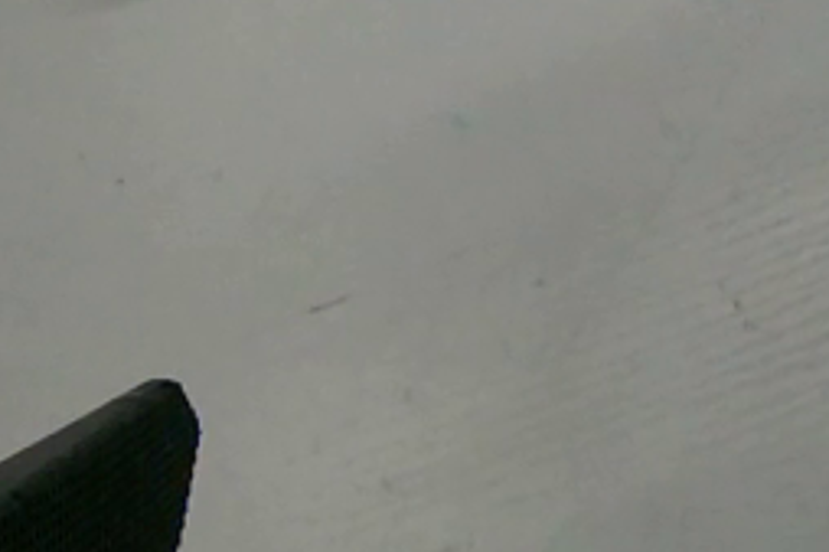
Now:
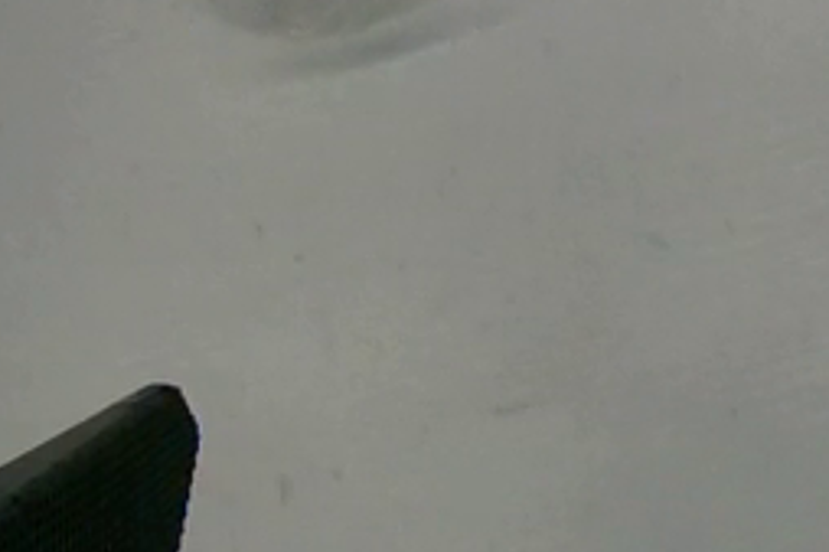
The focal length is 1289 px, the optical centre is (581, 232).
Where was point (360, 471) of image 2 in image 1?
[186, 385]
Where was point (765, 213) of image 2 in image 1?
[560, 84]
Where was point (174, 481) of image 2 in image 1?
on the gripper
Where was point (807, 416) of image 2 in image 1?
[613, 279]
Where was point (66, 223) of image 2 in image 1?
out of view
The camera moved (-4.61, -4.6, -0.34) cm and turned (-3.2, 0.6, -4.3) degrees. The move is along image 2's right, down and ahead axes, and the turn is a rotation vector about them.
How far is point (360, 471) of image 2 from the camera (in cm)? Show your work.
Same point in image 1: (186, 385)
Lens distortion: small
Without the rotation = (186, 385) rotated by (3.2, -0.6, 4.3) degrees = (165, 282)
Parallax in x = 165 - 360 = -195 px
Pixels from centre = 165 - 581 = -416 px
Depth = (focal length * move right - pixels from centre * move ahead) / parallax = (1289 * (-4.61) - (-416) * (-0.34)) / (-195) = (-5942.29 - 141.44) / (-195) = -6083.73 / (-195) = 31.2 cm
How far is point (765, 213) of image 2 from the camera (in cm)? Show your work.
Same point in image 1: (560, 84)
Lens distortion: small
Without the rotation = (560, 84) rotated by (3.2, -0.6, 4.3) degrees = (560, 9)
Parallax in x = 560 - 765 = -205 px
Pixels from centre = 560 - 581 = -21 px
Depth = (focal length * move right - pixels from centre * move ahead) / parallax = (1289 * (-4.61) - (-21) * (-0.34)) / (-205) = (-5942.29 - 7.14) / (-205) = -5949.43 / (-205) = 29.0 cm
